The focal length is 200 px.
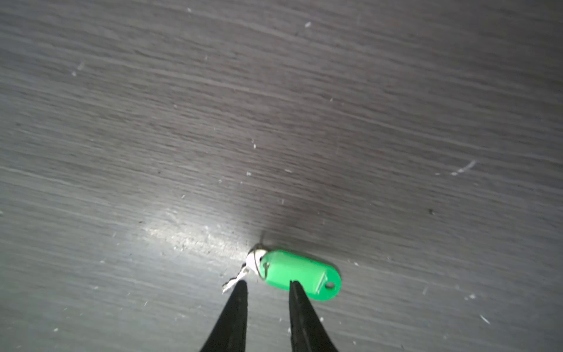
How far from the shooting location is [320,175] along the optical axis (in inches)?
4.14

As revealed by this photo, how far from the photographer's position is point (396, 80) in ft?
0.307

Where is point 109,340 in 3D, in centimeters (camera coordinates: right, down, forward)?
(-11.1, 10.6, 13.7)

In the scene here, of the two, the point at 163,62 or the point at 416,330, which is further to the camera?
the point at 416,330

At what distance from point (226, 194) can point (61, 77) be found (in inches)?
4.04

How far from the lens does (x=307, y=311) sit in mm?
69

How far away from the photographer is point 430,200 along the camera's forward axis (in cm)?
10.4

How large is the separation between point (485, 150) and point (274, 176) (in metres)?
0.105

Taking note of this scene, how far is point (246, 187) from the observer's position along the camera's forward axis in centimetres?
10.9

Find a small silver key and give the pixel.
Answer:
(240, 275)

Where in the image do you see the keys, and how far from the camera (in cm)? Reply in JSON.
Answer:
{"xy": [300, 274], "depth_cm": 11.3}

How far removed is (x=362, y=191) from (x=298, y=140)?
0.043 metres

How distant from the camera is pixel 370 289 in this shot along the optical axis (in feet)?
0.384

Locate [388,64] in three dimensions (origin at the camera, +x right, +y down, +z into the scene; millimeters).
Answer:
(56, -50, 93)

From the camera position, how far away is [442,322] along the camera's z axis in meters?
0.119

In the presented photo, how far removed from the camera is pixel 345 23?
90 millimetres

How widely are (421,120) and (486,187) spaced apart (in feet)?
0.159

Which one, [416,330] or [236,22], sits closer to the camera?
[236,22]
